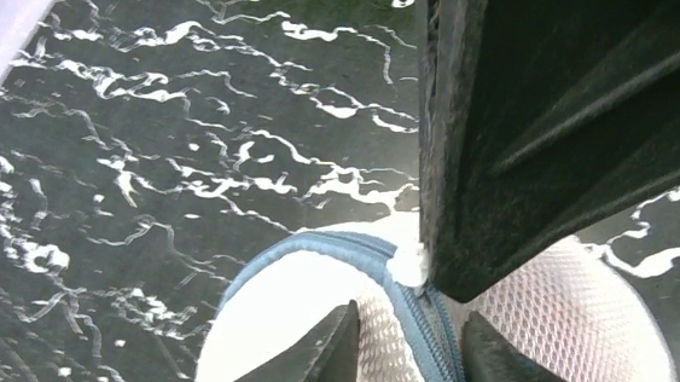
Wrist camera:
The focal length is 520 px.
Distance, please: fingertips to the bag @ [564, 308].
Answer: 5.2 cm.
